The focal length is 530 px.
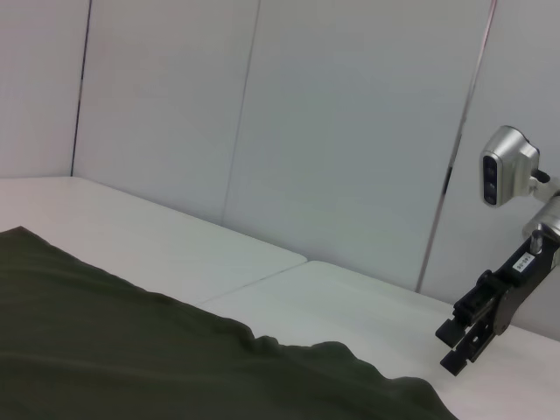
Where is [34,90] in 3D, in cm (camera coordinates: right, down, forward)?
(-43.5, -22.3, 97.9)

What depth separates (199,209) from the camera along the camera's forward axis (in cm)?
97.5

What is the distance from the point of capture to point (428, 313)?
710 mm

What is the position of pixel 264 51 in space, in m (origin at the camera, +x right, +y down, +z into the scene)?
(-0.016, -0.269, 0.887)

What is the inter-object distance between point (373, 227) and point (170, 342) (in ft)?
1.391

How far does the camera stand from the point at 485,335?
53.3cm

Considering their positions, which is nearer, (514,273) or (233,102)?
(514,273)

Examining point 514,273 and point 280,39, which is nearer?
point 514,273

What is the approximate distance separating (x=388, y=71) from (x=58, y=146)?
652 millimetres

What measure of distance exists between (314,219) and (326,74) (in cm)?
23.0

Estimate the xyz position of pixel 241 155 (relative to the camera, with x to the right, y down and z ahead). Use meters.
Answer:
(-0.058, -0.101, 0.925)

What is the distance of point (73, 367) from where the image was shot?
1.410ft

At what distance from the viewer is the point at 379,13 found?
0.794 metres

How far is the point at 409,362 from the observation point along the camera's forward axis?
0.557 meters

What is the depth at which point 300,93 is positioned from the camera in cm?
86.3

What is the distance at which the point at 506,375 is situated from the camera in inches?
22.49

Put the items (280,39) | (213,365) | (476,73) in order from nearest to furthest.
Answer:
(213,365), (476,73), (280,39)

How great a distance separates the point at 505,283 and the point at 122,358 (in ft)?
1.191

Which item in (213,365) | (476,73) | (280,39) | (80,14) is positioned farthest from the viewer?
(80,14)

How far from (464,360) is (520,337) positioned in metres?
0.206

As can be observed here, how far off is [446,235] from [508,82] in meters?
0.224

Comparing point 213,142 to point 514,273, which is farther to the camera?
point 213,142

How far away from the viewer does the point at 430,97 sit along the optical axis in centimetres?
76.8
